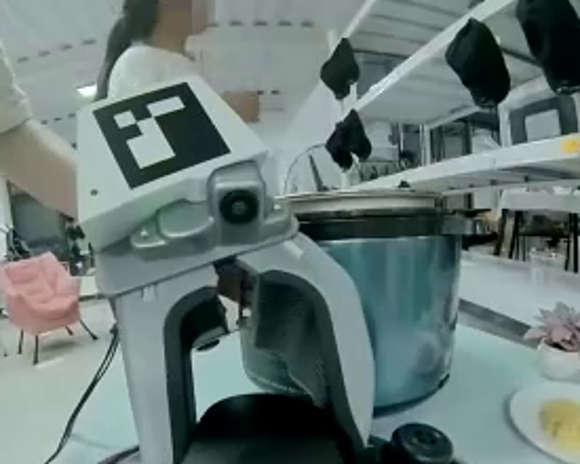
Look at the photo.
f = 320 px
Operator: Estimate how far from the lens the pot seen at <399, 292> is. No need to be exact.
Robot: Roughly 258 mm from the viewpoint.
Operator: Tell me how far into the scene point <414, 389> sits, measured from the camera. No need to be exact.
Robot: Estimated at 268 mm.
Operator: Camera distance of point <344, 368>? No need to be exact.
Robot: Around 127 mm.
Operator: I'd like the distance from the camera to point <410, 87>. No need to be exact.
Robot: The depth is 1390 mm.
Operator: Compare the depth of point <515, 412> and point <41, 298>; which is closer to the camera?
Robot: Point <515, 412> is closest.
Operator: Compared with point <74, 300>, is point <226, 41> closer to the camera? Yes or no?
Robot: no
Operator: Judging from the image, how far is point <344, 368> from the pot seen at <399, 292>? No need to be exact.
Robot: Roughly 147 mm in a straight line.
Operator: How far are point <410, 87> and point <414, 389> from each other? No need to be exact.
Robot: Straight line: 1434 mm.
